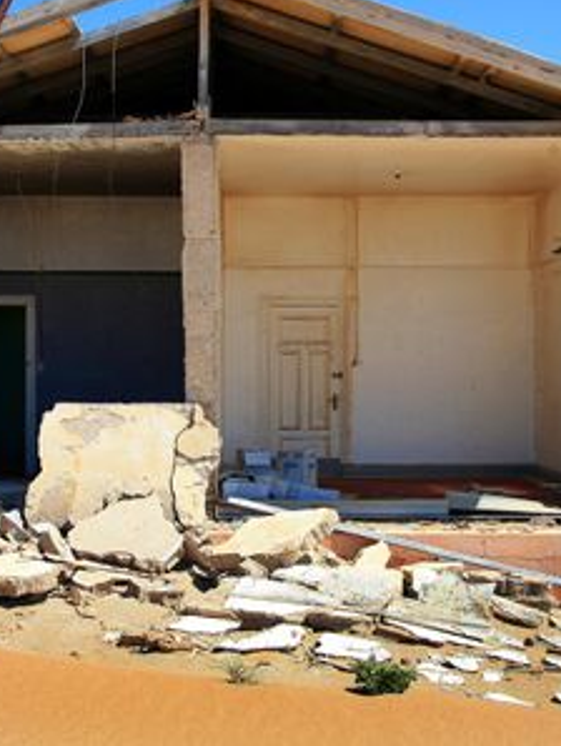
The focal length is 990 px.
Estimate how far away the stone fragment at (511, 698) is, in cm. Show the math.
Opposite edges: (483, 695), (533, 703)
True span: about 30.6 cm
Span in the image = sqrt((533 - 483)^2 + (703 - 695)^2) = 51 px
Depth = focal length * true span / span in the image = 990 * 30.6 / 51 = 594.0 cm
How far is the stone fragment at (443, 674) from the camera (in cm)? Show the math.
Opposite edges: (415, 668), (465, 682)
True span: about 32.4 cm
Span in the image = sqrt((465 - 415)^2 + (682 - 668)^2) = 52 px
Depth = focal length * true span / span in the image = 990 * 32.4 / 52 = 616.8 cm
